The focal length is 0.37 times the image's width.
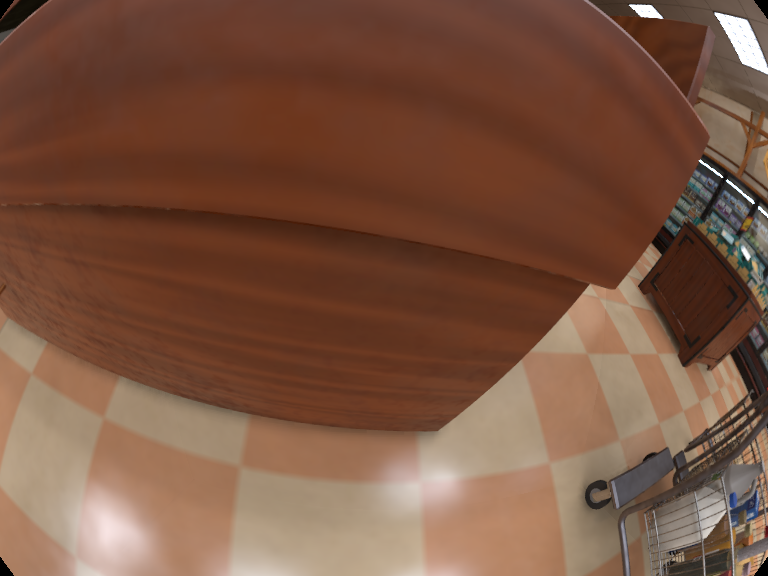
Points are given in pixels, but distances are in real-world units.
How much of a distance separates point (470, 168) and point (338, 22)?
131 millimetres

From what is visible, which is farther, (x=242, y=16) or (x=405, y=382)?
(x=405, y=382)

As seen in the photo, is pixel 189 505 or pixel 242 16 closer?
pixel 242 16

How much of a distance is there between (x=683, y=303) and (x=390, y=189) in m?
2.659

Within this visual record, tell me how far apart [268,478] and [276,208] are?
0.650 metres

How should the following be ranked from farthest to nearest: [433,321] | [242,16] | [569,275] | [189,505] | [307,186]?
[189,505] > [433,321] > [569,275] > [307,186] > [242,16]

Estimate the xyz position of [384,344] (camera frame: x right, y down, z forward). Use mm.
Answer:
(1, 80, 397)

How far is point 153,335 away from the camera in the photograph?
0.393 m

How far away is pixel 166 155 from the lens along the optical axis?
156 millimetres

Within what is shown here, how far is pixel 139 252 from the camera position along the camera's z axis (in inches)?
10.42

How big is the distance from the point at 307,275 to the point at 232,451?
1.884 ft

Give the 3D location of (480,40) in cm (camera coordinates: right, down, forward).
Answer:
(5.8, -14.8, 11.6)

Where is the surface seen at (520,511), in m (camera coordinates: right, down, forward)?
(0.394, 0.644, 0.567)

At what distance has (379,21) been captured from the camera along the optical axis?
0.363 feet

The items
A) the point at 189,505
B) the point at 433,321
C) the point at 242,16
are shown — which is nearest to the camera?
the point at 242,16

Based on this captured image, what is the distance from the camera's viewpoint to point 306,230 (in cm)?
26.1

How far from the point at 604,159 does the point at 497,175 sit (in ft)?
0.331

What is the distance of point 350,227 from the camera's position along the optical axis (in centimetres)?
21.4

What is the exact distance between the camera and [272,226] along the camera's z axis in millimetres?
256

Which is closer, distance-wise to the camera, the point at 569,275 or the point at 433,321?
the point at 569,275

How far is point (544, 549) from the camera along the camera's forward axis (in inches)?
18.53

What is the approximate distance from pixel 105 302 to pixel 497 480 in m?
1.028

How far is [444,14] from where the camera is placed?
10.6 cm
